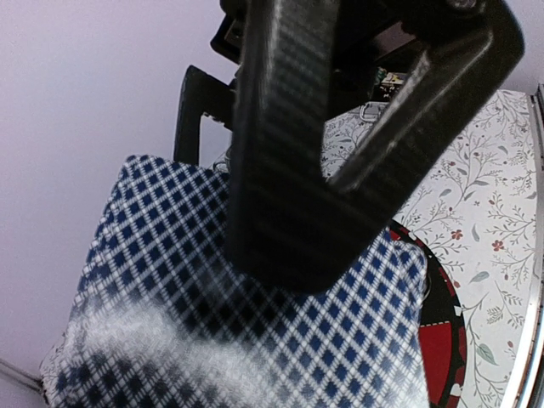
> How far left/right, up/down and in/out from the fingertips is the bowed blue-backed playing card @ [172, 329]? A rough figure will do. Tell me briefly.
0.02 meters left, 0.05 meters up and 0.03 meters back, gripper frame.
